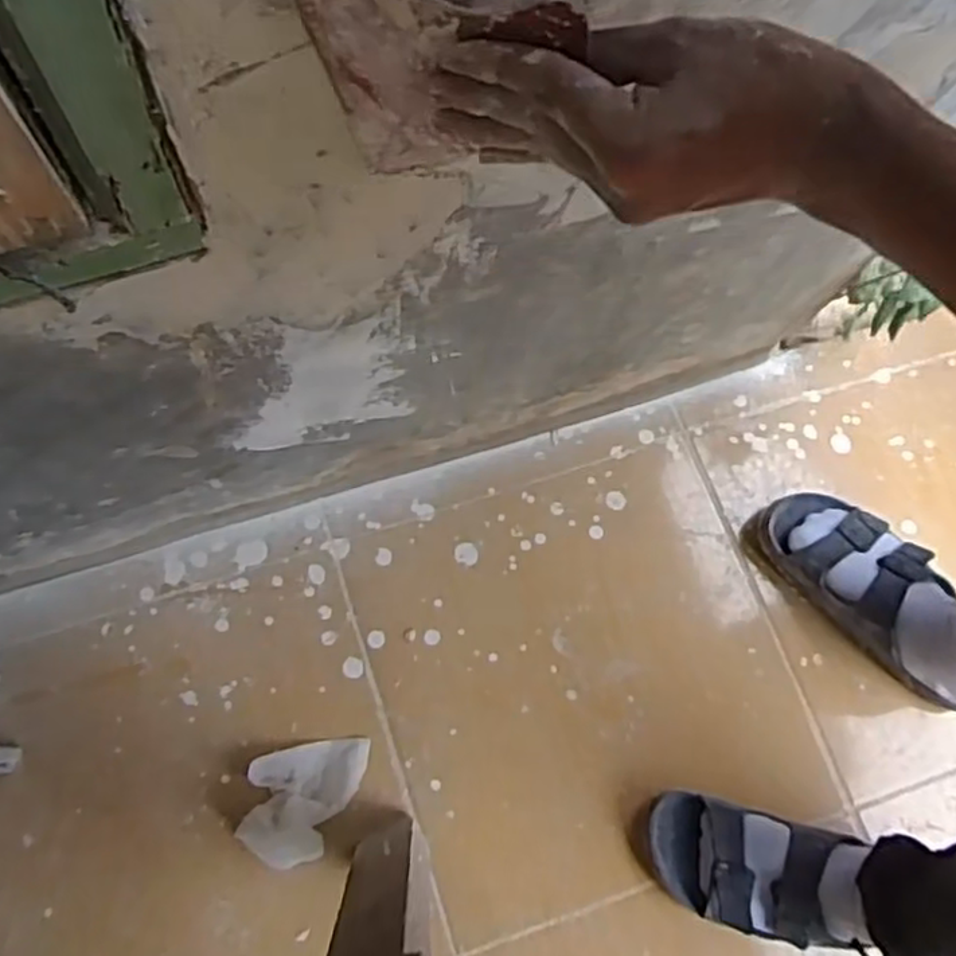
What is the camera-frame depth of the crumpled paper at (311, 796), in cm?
77.9
